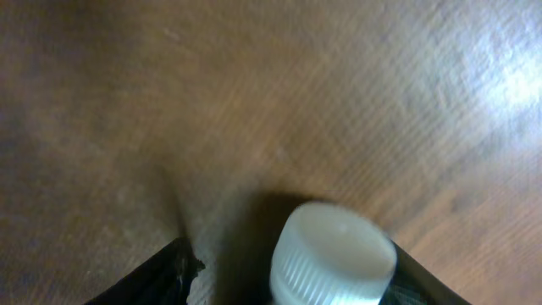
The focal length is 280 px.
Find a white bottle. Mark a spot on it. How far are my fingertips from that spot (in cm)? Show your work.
Where the fingertips would meet: at (267, 252), depth ≈ 9.5 cm
White bottle: at (334, 263), depth ≈ 7.4 cm
Forward = object depth - fingertip depth = 7.4 - 9.5 = -2.1 cm
Right of the fingertips ≈ 1.8 cm
Down from the fingertips ≈ -0.5 cm
Total distance = √(forward² + right² + down²) = √((-2.1)² + 1.8² + (-0.5)²) = 2.8 cm
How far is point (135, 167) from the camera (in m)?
0.086
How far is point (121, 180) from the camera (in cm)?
8.8
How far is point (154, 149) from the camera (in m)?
0.084
